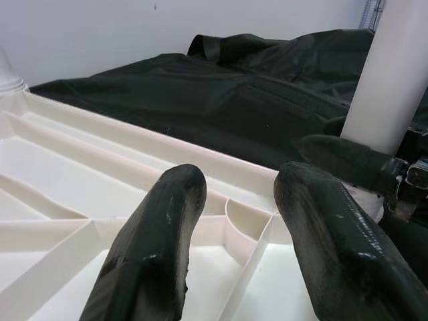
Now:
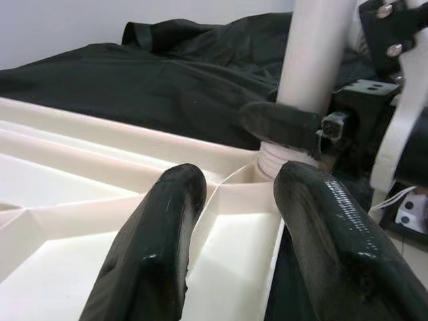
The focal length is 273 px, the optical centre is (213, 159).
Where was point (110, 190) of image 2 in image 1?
hidden
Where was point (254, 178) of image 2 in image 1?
hidden
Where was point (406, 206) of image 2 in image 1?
out of view
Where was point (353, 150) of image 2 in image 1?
out of view
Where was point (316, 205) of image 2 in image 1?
on the gripper
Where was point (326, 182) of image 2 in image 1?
on the gripper
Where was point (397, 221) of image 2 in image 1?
out of view
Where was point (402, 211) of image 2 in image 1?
out of view
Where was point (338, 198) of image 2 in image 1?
on the gripper
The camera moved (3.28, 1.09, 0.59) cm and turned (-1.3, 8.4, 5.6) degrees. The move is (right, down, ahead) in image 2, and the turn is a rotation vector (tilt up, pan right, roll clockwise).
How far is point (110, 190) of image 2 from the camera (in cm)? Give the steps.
In image 1: hidden, so can't triangulate
Depth ≈ 21.3 cm
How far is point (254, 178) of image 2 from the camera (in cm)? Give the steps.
In image 1: hidden, so can't triangulate
Depth ≈ 21.4 cm
